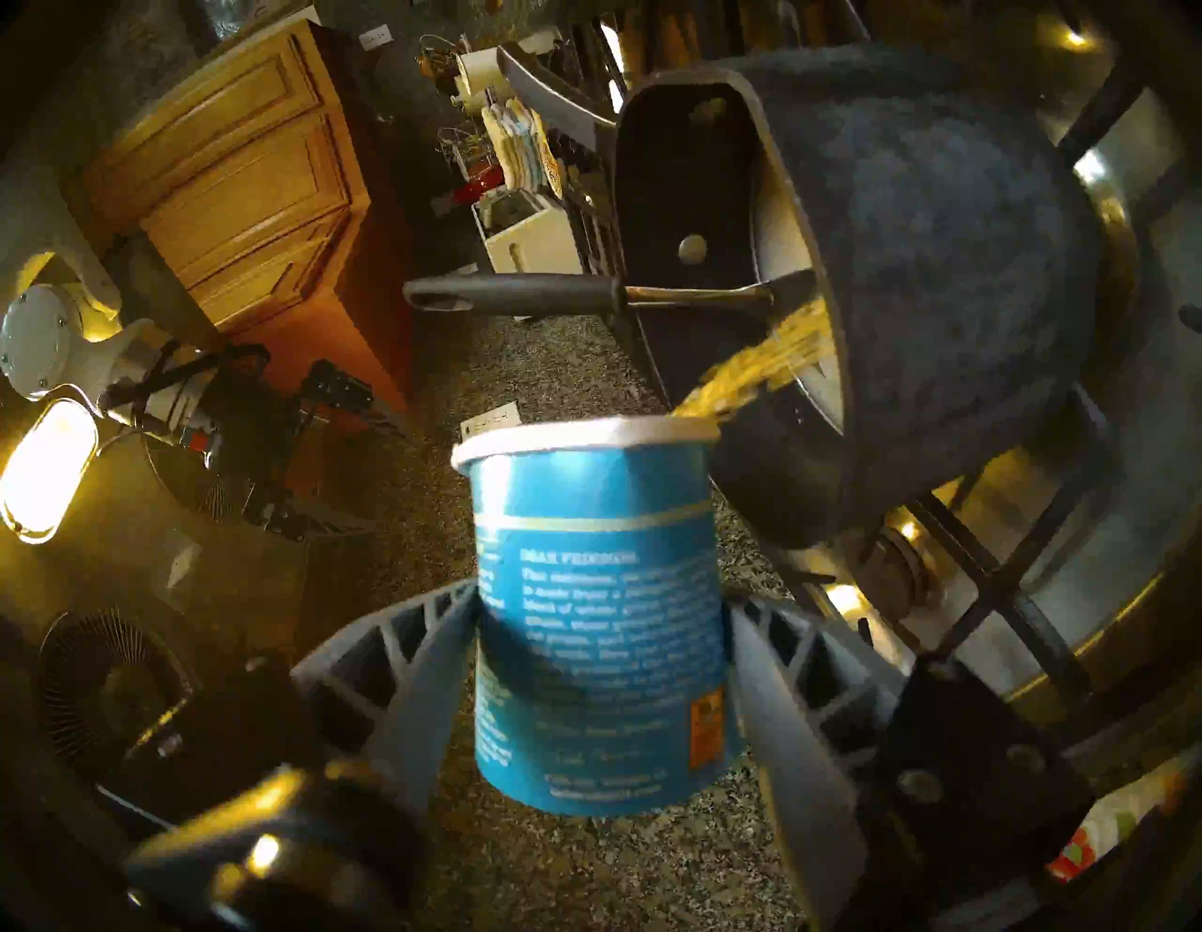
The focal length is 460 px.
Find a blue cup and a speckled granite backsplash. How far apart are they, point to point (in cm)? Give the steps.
Blue cup: pixel (603, 700), depth ≈ 8.5 cm
Speckled granite backsplash: pixel (695, 865), depth ≈ 35.1 cm
Difference across the image ≈ 31.5 cm
Depth difference = 35.1 - 8.5 = 26.6 cm
Total distance = √(difference across the image² + depth difference²) = √(31.5² + 26.6²) = 41.2 cm
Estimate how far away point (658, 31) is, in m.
0.253
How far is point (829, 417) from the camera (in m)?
0.199
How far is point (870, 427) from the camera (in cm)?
8.6
